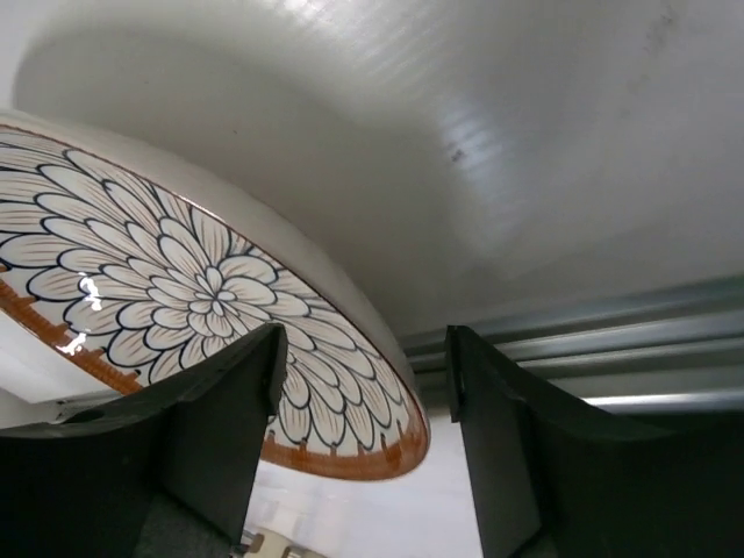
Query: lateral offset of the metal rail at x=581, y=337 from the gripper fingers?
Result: 70 millimeters right
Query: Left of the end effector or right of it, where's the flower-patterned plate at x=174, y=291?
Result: left
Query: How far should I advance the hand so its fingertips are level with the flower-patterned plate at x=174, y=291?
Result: ~43 millimeters
